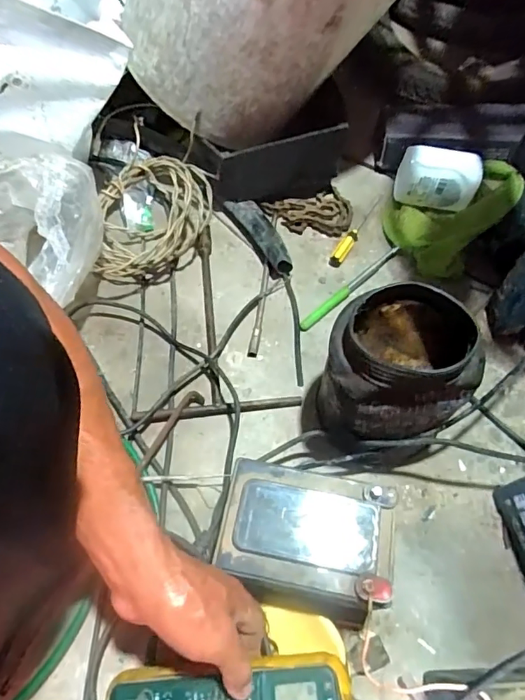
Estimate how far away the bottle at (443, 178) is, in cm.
69.7
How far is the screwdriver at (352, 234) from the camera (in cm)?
69.7
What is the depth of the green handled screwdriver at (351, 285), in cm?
64.5
